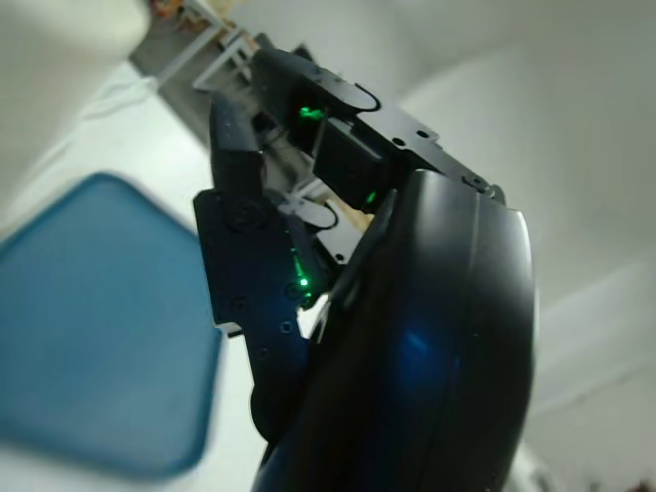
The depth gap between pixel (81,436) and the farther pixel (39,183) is 0.08 m.
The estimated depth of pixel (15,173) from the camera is 0.14 m.
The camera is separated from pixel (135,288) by 0.24 m.
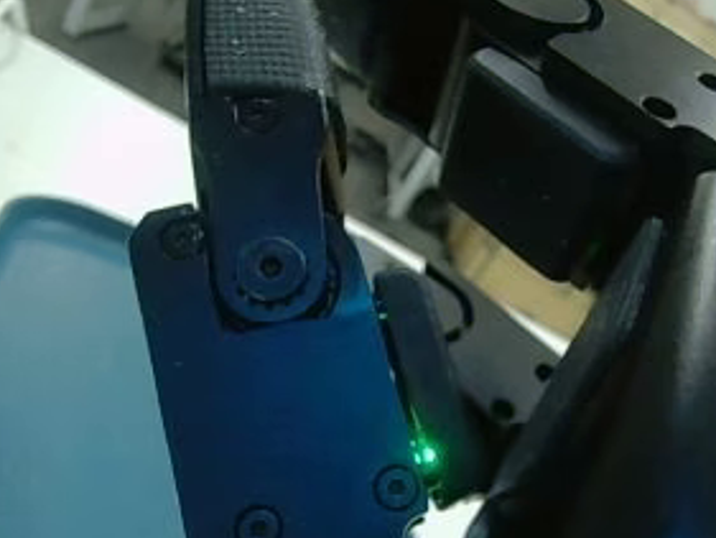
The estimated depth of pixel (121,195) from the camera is 0.43 m.
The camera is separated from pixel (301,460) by 0.08 m.
